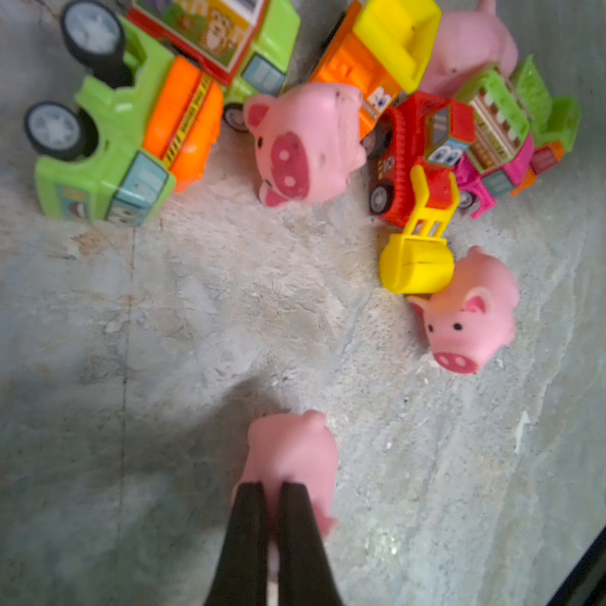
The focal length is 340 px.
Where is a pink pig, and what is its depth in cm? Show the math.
Position in the image: (468, 314)
Endpoints: (429, 344), (514, 279)
Apparent size = √((514 − 429)² + (344 − 279)²) = 107 px
Real size ≈ 4.0 cm
Depth = focal length × real size ÷ apparent size = 340 × 4.0 ÷ 107 = 12.7 cm
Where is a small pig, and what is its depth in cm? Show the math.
Position in the image: (293, 453)
Endpoints: (242, 473), (335, 474)
Apparent size = √((335 − 242)² + (474 − 473)²) = 93 px
Real size ≈ 2.9 cm
Depth = focal length × real size ÷ apparent size = 340 × 2.9 ÷ 93 = 10.6 cm
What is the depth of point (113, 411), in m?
0.100
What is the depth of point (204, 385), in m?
0.111
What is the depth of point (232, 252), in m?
0.117
